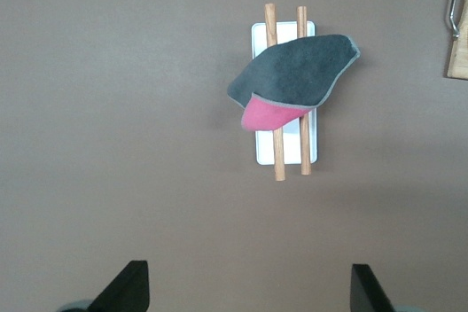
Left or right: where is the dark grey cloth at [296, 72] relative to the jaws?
right
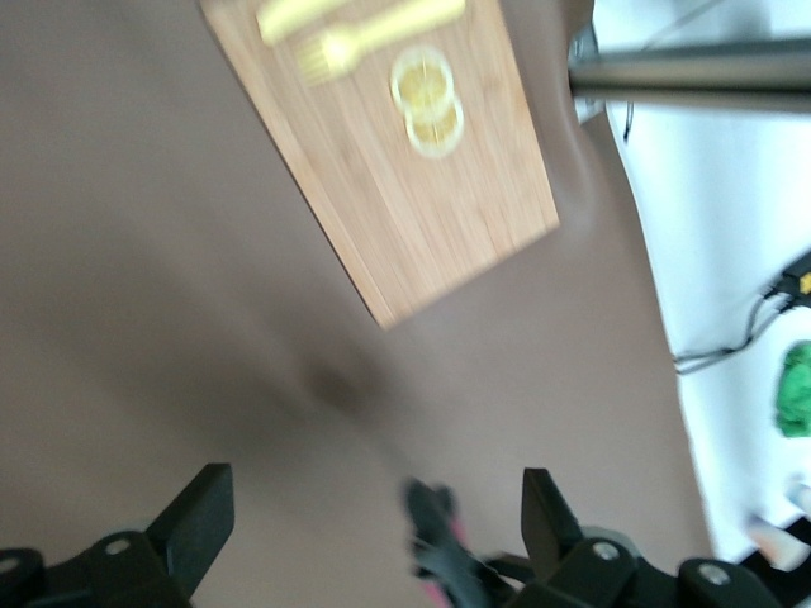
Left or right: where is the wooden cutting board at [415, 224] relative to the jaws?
right
